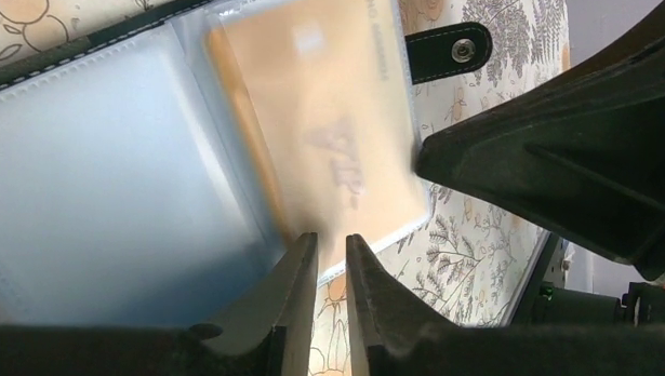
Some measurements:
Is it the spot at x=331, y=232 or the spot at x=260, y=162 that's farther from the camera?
spot at x=331, y=232
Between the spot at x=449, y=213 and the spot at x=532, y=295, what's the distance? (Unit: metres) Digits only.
0.177
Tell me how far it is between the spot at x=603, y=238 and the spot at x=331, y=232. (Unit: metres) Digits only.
0.094
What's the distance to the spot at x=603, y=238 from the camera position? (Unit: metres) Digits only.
0.157
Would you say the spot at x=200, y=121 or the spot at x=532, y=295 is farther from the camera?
spot at x=532, y=295
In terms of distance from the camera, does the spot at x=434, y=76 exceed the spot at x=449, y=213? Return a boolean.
False
